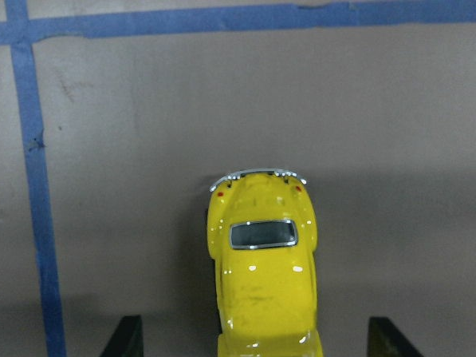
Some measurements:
[INFO] the yellow beetle car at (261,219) from fingertips, gripper axes: Right 0.00 m; up 0.05 m; back 0.01 m.
